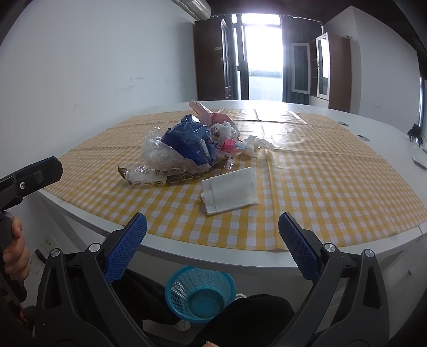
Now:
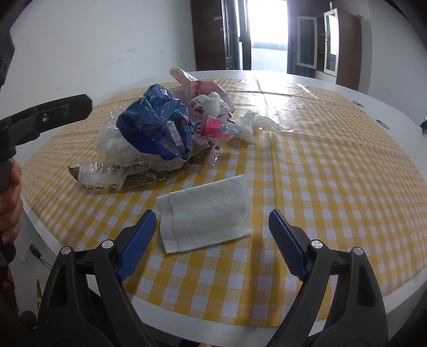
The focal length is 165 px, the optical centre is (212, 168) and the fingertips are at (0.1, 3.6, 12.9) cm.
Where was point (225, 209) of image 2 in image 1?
[242, 185]
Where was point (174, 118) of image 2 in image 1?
[204, 138]
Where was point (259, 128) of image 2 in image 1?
[258, 147]
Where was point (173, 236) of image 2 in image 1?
[212, 203]
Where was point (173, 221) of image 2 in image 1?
[212, 193]
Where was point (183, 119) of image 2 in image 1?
[209, 139]
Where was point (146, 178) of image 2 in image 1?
[186, 176]
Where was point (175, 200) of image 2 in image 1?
[213, 182]
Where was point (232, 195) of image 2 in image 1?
[246, 178]
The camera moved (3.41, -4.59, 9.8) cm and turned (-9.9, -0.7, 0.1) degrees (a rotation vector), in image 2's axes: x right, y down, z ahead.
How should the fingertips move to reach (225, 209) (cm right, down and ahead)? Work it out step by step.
Same point in image 1: (242, 185)
Lens distortion: small
Without the rotation = (242, 185) rotated by (9.9, 0.7, -0.1) degrees = (244, 156)
Parallax in y = 156 - 209 = -53 px
Pixels from centre = 156 - 168 = -12 px
Depth = (focal length · move down - pixels from centre · move ahead) / parallax = (165 · (-4.59) - (-12) · 9.8) / (-53) = (-757.35 - (-117.6)) / (-53) = -639.75 / (-53) = 12.1 cm
Right of the camera = (x - centre x) · depth / focal length = (225 - 212) · 12.1 / 165 = 1.0 cm
Down from the camera = (y - centre y) · depth / focal length = (209 - 168) · 12.1 / 165 = 3.0 cm
From the fingertips = (right, down, depth) - fingertips = (1.0, 3.0, 12.1) - (0.1, 3.6, 12.9) = (0.9, -0.6, -0.8) cm
Between the fingers? yes
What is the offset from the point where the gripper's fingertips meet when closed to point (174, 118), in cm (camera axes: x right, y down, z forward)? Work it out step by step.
Same point in image 1: (204, 138)
Lens distortion: small
Without the rotation = (204, 138) rotated by (9.9, 0.7, -0.1) degrees = (206, 107)
Parallax in x = 206 - 174 = 32 px
Pixels from centre = 206 - 212 = -6 px
Depth = (focal length · move right - pixels from centre · move ahead) / parallax = (165 · 3.41 - (-6) · 9.8) / 32 = (562.65 - (-58.8)) / 32 = 621.45 / 32 = 19.4 cm
Right of the camera ≈ -4.7 cm
Down from the camera ≈ -6.3 cm
From the fingertips = (right, down, depth) - fingertips = (-4.7, -6.3, 19.4) - (0.1, 3.6, 12.9) = (-4.8, -9.9, 6.5) cm
Between the fingers? no
